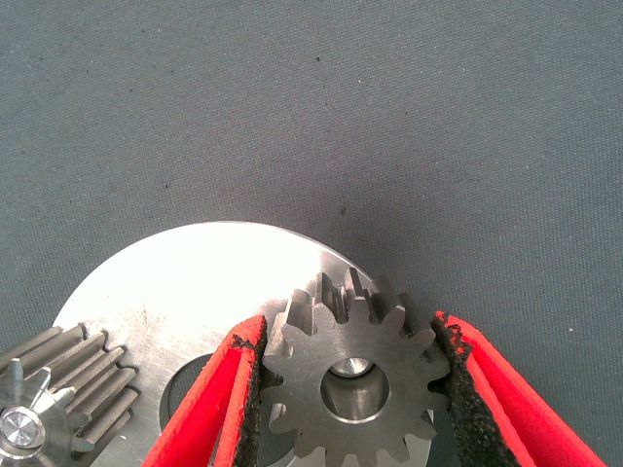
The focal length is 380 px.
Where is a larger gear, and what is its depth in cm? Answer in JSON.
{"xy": [355, 369], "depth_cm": 8.9}
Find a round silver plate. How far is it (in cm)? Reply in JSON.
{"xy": [167, 297], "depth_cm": 12.3}
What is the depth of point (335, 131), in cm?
12.2
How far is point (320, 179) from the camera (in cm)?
12.4
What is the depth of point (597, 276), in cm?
12.9
